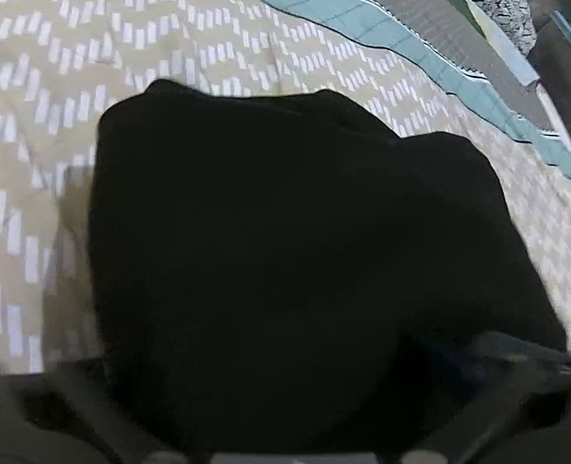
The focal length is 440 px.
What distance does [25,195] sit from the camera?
0.430 feet

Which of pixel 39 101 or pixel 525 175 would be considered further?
pixel 525 175

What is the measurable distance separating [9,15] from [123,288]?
5.75 inches

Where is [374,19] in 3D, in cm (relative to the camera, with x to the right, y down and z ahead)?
(8.2, -19.8, 37.0)

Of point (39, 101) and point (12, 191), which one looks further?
point (39, 101)

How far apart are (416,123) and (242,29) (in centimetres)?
14.6

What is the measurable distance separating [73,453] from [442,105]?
382mm

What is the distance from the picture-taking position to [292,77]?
0.848ft

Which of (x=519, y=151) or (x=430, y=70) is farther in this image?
(x=519, y=151)

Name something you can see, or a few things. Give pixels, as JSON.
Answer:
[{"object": "black folded pants", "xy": [295, 248]}]

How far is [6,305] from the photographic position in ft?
0.370

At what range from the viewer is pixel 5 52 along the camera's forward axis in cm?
14.6

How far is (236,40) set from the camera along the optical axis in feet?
0.810

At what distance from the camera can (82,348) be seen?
0.123m

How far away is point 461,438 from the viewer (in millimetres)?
66

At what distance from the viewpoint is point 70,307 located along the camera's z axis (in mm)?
127

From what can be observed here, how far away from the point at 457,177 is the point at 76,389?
0.597 feet

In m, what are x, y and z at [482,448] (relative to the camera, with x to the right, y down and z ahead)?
(0.034, 0.038, 0.063)
